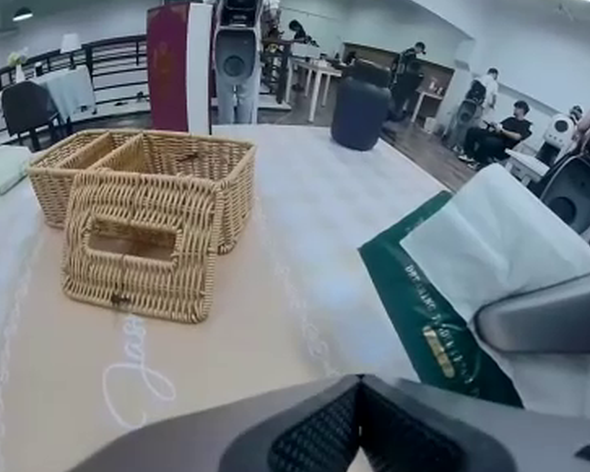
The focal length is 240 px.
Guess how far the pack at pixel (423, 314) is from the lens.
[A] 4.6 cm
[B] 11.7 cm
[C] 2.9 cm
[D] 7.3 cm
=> B
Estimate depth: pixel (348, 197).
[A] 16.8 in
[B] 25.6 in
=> A
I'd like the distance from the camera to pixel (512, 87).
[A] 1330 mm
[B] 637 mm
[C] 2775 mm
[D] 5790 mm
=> C
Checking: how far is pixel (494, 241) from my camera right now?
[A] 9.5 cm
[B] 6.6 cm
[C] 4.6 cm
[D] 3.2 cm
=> A
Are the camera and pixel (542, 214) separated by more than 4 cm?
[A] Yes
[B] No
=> A
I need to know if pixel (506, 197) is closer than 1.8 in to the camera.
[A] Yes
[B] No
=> B
